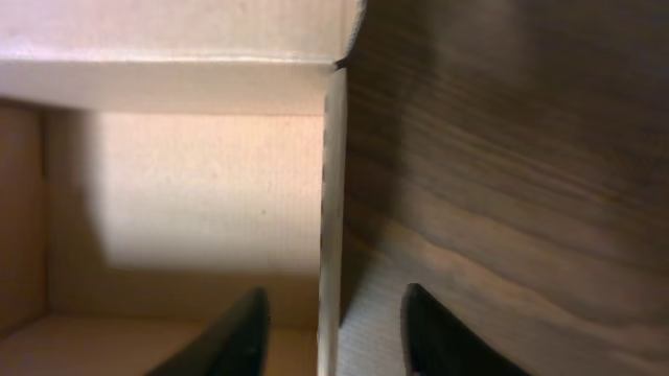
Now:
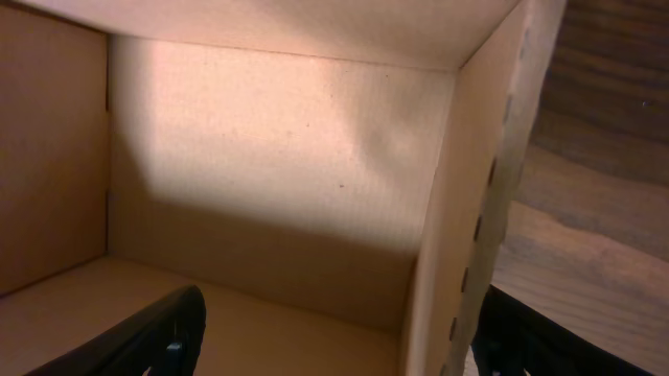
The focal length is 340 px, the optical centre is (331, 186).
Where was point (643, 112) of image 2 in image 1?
[481, 167]
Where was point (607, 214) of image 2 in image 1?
[459, 237]
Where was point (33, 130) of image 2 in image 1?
out of view
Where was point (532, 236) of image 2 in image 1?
[409, 251]
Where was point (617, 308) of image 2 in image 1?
[464, 308]
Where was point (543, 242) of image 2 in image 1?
[416, 256]
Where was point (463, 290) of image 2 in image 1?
moved
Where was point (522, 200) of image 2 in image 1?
[403, 222]
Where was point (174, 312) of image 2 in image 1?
on the gripper
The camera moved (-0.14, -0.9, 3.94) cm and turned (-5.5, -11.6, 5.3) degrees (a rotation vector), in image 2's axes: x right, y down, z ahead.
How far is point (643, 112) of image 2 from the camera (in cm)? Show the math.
Match in image 1: (481, 167)
Lens distortion: small
With the camera's turn undone = (481, 167) rotated by (5.5, 11.6, -5.3) degrees = (571, 110)
Disparity in x = 571 - 643 = -72 px
Pixels from centre = 571 - 331 = 240 px
Depth = (focal length × move right - pixels from centre × move ahead) / disparity = (340 × (-0.14) - 240 × 3.94) / (-72) = (-47.6 - 945.6) / (-72) = -993.2 / (-72) = 13.8 cm
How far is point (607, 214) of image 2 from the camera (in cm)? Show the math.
Match in image 1: (459, 237)
Lens distortion: small
With the camera's turn undone = (459, 237) rotated by (5.5, 11.6, -5.3) degrees = (547, 191)
Disparity in x = 547 - 607 = -60 px
Pixels from centre = 547 - 331 = 216 px
Depth = (focal length × move right - pixels from centre × move ahead) / disparity = (340 × (-0.14) - 216 × 3.94) / (-60) = (-47.6 - 851.04) / (-60) = -898.64 / (-60) = 15.0 cm
